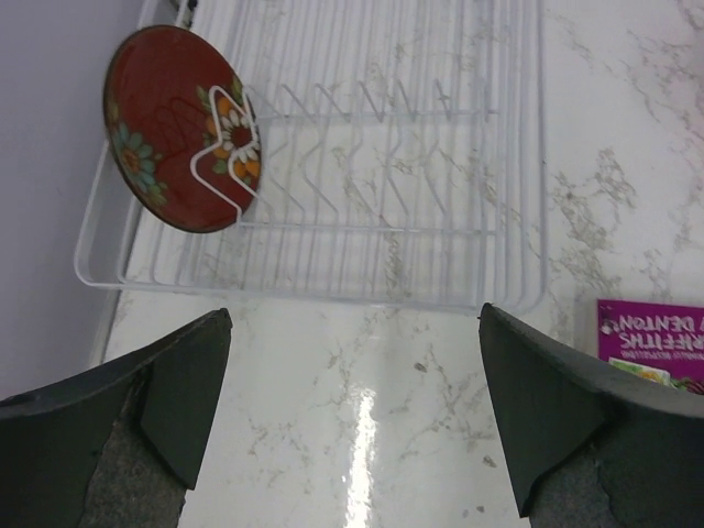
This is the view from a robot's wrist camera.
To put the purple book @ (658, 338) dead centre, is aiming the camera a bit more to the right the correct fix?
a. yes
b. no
a
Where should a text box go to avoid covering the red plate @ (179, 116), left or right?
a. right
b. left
a
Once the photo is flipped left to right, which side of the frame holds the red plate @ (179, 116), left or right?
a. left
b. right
b
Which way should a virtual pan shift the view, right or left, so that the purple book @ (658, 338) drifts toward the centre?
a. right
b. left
a
